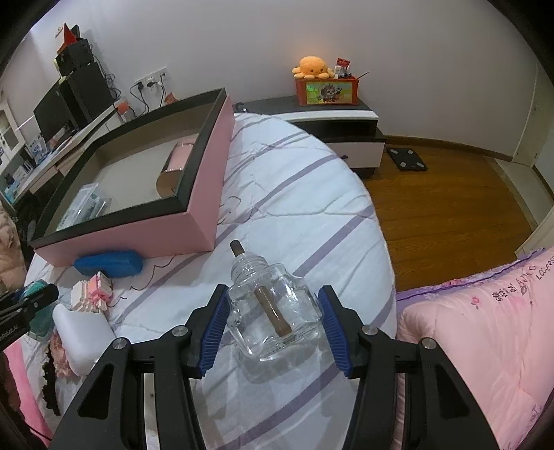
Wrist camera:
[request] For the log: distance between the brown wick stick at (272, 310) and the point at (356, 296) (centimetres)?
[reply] 5.4 cm
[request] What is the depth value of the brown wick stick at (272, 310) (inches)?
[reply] 4.4 in
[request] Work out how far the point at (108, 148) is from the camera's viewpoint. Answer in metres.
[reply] 0.282 m
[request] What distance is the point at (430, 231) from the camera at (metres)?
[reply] 0.896 m
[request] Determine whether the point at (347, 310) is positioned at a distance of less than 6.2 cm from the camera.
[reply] no
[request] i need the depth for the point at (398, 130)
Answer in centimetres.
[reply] 125.1 cm
